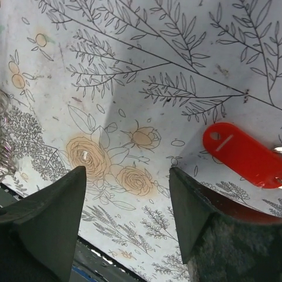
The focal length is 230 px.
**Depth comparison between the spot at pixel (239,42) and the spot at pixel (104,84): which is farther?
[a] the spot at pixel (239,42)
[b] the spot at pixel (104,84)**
b

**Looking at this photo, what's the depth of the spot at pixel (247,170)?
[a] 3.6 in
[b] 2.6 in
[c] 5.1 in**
c

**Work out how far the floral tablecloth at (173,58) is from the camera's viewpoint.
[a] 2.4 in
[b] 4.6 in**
b

